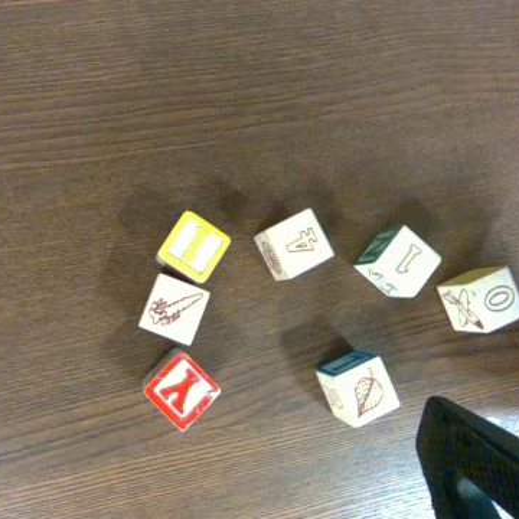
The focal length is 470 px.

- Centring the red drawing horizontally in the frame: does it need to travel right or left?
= right
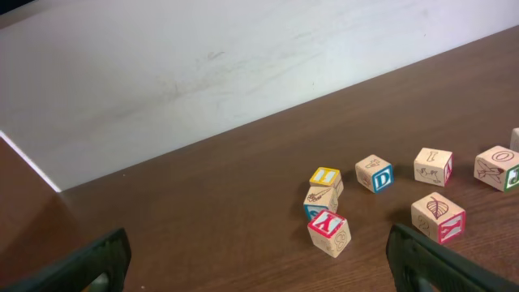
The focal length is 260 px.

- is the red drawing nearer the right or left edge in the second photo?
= right
